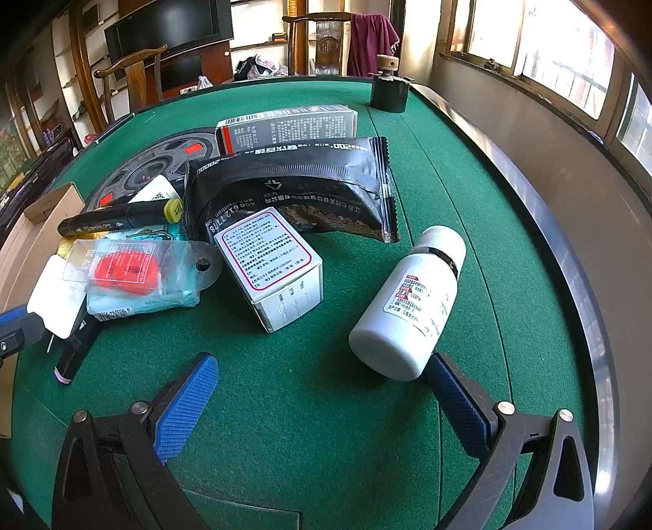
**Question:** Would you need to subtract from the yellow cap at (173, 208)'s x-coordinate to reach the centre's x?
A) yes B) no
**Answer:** B)

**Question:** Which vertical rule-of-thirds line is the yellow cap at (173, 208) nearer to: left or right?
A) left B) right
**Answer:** A)

